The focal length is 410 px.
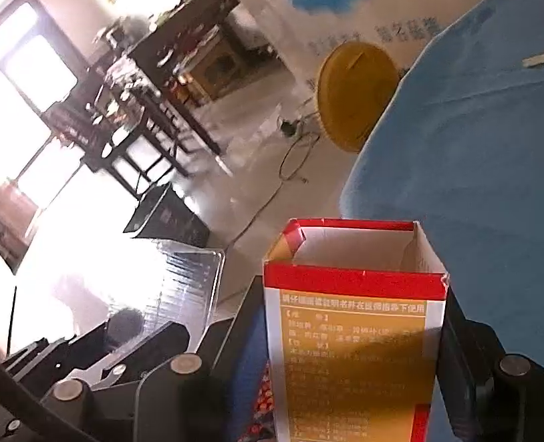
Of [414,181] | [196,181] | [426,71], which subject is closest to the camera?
[414,181]

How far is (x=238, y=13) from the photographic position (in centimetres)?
298.9

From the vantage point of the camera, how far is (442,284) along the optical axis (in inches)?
3.52

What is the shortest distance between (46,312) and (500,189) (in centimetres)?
323.3

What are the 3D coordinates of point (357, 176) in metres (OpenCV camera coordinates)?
(0.084, -0.044, 0.402)

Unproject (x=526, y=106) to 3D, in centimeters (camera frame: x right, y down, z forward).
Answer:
(22.7, -10.1, 30.9)

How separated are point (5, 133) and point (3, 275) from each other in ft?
7.04

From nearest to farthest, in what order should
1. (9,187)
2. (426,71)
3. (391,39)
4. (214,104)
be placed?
(426,71) < (391,39) < (214,104) < (9,187)

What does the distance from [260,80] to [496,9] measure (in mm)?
2653

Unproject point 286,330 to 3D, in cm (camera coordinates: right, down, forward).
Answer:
(0.3, 2.8, 10.4)

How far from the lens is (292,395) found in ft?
0.35

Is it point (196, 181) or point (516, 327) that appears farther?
point (196, 181)

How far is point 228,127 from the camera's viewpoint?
268.2cm

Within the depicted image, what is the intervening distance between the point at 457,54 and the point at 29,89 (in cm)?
598.0

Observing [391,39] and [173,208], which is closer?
[391,39]

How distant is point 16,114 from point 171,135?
3.68 meters

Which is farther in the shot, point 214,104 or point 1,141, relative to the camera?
point 1,141

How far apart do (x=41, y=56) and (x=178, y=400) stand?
625.5cm

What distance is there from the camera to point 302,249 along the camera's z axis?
5.27 inches

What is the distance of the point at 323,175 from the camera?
159.4 cm

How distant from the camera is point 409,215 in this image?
0.33 meters

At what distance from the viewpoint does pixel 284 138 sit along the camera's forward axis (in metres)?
2.02

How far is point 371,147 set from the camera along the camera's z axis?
0.41 metres
